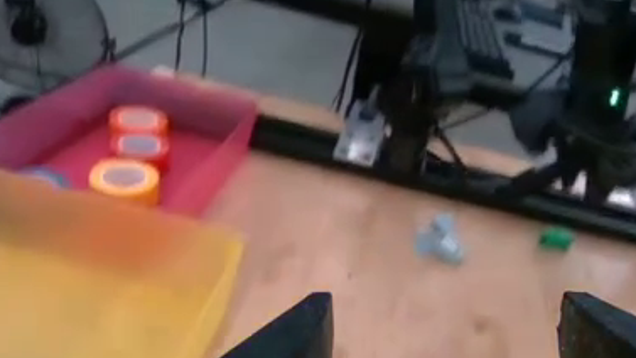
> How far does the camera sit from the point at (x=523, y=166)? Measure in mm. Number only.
756
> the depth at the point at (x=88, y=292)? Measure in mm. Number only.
453
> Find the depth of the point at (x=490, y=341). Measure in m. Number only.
0.464
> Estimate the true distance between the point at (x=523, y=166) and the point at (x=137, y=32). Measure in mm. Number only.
3153
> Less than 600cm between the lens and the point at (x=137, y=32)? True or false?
True
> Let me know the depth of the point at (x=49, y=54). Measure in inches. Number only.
96.9
